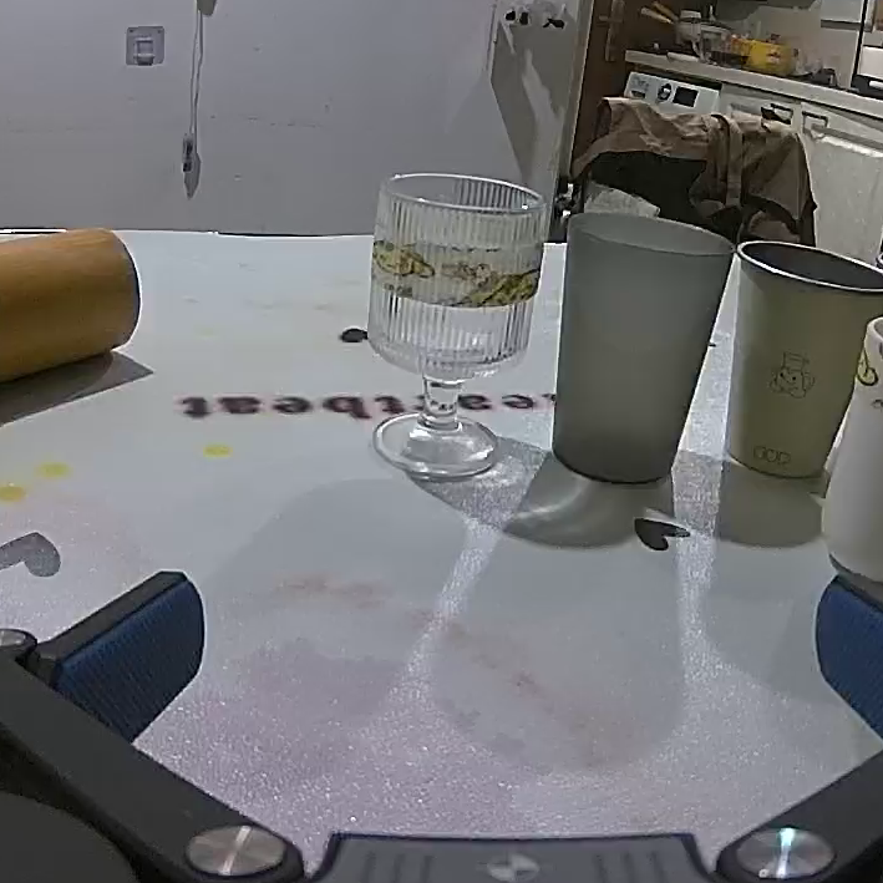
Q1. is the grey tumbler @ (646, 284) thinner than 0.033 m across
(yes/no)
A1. no

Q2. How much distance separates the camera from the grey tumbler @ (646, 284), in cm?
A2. roughly 38.5 cm

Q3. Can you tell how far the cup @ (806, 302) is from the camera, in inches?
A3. roughly 16.1 in

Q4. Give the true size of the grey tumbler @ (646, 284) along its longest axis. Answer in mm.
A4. roughly 127 mm

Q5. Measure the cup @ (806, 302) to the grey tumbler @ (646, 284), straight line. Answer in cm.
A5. roughly 8.1 cm

